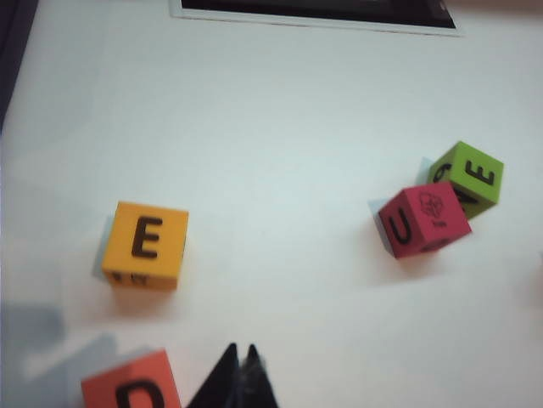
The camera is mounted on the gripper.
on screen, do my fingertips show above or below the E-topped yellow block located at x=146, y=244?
Below
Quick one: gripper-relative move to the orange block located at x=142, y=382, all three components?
Left 2.9 inches, down 5.1 inches, forward 3.5 inches
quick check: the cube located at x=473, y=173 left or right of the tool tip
Right
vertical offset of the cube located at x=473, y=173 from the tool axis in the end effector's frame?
Down 2.9 inches
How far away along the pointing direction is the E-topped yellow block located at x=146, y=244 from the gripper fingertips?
6.3 inches
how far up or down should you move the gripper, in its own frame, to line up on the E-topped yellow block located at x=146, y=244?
Down 3.0 inches
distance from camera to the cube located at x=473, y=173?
14.6 inches
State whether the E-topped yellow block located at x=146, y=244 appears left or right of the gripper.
Left
